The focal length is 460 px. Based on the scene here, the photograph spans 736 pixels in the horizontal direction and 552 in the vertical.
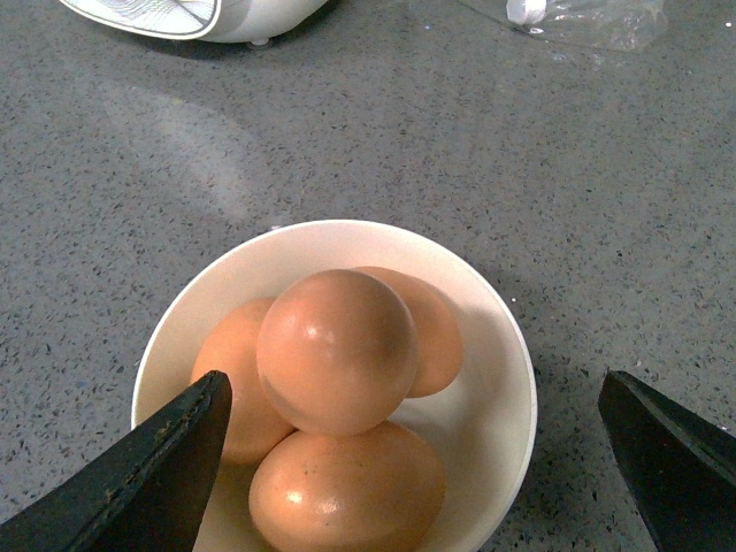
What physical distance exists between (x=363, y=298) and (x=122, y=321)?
0.139 metres

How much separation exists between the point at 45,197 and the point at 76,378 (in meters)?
0.113

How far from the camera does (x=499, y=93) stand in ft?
0.958

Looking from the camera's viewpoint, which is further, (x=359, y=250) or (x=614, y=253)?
(x=614, y=253)

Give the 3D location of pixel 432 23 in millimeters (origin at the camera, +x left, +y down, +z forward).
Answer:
(-48, -193, 339)

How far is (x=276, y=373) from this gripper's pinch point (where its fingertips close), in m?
0.033

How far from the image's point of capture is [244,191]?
24.1 cm

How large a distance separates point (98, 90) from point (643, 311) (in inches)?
13.25

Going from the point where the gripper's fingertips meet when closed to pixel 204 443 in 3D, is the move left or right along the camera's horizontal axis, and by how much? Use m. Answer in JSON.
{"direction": "left", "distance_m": 0.039}

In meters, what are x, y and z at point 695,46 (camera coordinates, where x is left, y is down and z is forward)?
(-0.234, -0.169, 0.326)

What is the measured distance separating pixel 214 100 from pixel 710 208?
0.289 metres

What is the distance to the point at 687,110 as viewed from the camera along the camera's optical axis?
11.22 inches

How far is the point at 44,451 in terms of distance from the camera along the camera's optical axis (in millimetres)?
167

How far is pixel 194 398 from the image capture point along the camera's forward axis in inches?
3.37

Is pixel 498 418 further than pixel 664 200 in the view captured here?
No

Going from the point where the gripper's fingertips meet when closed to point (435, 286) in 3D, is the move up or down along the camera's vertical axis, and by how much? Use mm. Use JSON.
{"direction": "up", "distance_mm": 21}

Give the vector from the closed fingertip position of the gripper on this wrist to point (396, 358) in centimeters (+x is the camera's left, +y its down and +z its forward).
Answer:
(0.1, -0.4, 1.0)

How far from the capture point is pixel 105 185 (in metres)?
0.243

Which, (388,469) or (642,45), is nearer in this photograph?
(388,469)

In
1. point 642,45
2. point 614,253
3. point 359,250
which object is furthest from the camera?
point 642,45

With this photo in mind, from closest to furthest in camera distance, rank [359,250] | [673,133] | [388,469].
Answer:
[388,469] < [359,250] < [673,133]

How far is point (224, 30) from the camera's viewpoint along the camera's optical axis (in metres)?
0.277

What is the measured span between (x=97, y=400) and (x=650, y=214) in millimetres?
271

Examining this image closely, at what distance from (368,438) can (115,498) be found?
0.077m

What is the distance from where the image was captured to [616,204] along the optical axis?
0.239 meters

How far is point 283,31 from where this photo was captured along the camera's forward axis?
1.006 feet

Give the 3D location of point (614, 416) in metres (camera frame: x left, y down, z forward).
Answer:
(-0.052, 0.029, 0.096)
